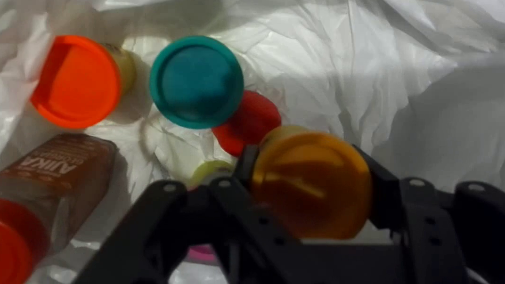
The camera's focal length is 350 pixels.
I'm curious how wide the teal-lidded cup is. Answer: 5 centimeters
